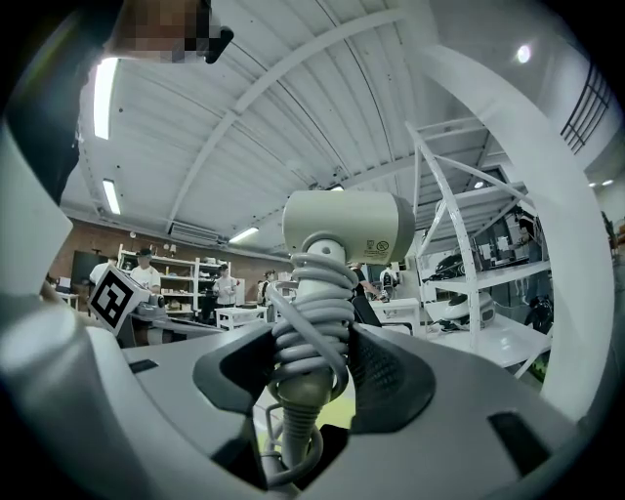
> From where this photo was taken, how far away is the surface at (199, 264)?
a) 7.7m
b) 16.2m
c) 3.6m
c
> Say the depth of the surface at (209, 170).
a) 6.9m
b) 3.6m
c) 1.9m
c
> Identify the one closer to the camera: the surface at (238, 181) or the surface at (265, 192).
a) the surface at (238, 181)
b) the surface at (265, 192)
a
